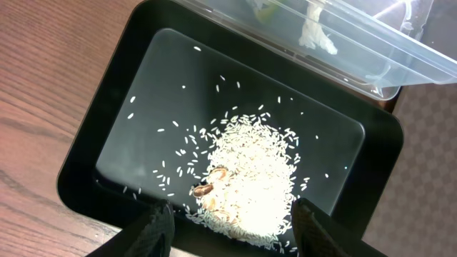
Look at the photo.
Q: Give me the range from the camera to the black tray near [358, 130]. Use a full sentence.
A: The camera sees the black tray at a depth of 0.256 meters.
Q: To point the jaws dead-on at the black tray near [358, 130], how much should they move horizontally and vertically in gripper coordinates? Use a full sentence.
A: The alignment correction needed for the black tray near [358, 130] in the tool frame is 0.142 meters to the right and 0.042 meters down.
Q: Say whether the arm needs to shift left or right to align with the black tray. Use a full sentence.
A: Measured against the claw, the black tray lies right.
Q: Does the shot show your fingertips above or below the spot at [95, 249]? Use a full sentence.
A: The fingertips appear above the spot at [95, 249] in the shot.
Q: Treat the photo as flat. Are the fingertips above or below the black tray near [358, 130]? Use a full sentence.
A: The fingertips appear below the black tray near [358, 130] in the photo.
